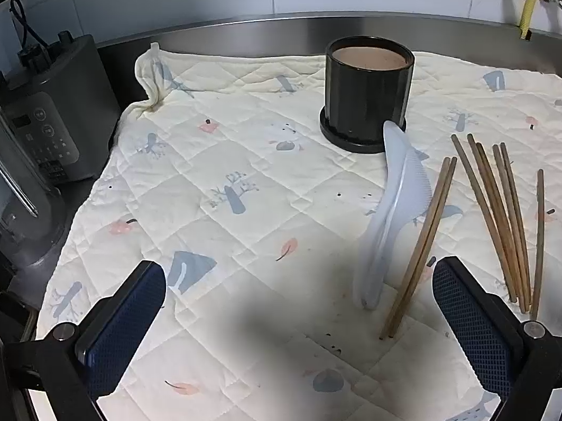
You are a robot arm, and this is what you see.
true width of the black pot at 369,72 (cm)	10
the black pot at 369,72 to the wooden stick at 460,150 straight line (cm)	17
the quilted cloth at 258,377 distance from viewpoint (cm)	21
